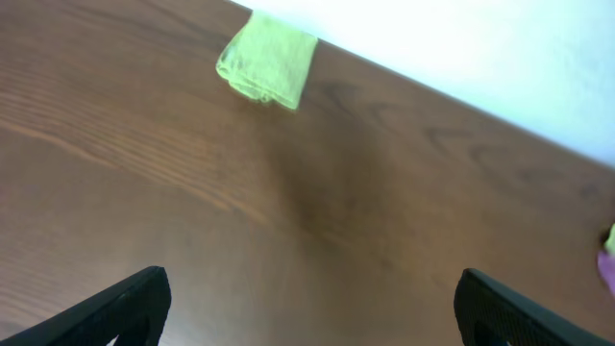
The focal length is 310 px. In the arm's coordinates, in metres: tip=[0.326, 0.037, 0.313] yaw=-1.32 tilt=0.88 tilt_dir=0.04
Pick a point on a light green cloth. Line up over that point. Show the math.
Light green cloth: pixel (265, 58)
Going straight down, the gripper lands at: (242, 299)
Error right in the image ~ 0.002 m
Error up in the image ~ 0.341 m
Image right, in the arm's axes = (cos(yaw), sin(yaw)) = (cos(-1.32), sin(-1.32)) = (0.248, -0.969)
Image up, in the arm's axes = (-sin(yaw), cos(yaw)) = (0.969, 0.248)
Move = error right * image right + error up * image up = 0.002 * (0.248, -0.969) + 0.341 * (0.969, 0.248) = (0.331, 0.083) m
Target = tip + move = (0.326, 0.037) + (0.331, 0.083) = (0.657, 0.120) m
Distance to move = sqrt(0.331**2 + 0.083**2) = 0.341 m
Lined up before the move (within 0.02 m)? 0.341 >= 0.02, so no
